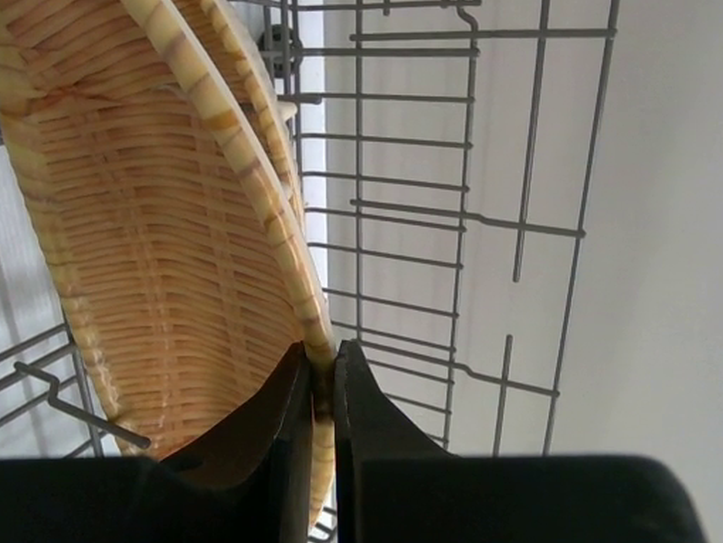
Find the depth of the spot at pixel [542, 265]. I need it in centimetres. 50.6
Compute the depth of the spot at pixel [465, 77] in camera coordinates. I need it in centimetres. 46.6
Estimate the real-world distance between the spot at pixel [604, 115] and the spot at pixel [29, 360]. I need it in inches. 16.6
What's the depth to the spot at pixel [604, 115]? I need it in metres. 0.438
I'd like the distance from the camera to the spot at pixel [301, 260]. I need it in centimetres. 12.5
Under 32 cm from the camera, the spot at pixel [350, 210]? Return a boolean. false
